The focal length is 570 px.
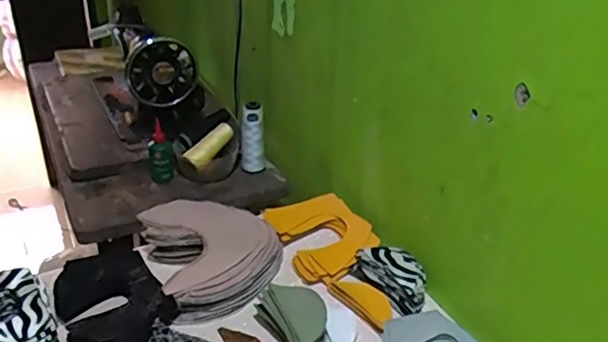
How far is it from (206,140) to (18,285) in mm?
421

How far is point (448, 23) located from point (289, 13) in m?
0.406

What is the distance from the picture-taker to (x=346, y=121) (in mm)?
923

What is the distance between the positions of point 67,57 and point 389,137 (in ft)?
3.304

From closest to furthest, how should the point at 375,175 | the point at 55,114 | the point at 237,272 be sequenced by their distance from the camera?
the point at 237,272, the point at 375,175, the point at 55,114

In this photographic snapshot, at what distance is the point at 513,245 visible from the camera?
0.659m

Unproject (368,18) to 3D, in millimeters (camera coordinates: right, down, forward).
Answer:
(92, -217, 814)

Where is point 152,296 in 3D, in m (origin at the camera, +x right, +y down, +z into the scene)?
(-0.198, 0.163, 0.746)

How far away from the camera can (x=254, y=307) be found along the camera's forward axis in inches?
31.01

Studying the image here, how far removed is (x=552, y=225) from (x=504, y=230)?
7.0 centimetres

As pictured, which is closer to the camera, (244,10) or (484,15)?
(484,15)

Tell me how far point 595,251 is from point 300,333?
33.4cm

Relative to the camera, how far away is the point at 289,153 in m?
1.130

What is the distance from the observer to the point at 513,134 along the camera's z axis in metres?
0.616

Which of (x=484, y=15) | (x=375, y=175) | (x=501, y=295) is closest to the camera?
(x=484, y=15)

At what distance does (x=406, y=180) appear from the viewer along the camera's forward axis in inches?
31.52

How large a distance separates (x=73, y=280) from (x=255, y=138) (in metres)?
0.425

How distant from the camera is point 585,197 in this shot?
0.556 m

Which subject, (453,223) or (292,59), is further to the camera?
(292,59)

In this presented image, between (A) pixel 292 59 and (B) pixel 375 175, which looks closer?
(B) pixel 375 175

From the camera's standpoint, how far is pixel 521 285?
2.179ft

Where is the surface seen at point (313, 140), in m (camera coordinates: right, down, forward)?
(0.018, -0.056, 1.035)

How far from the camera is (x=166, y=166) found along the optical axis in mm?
1054
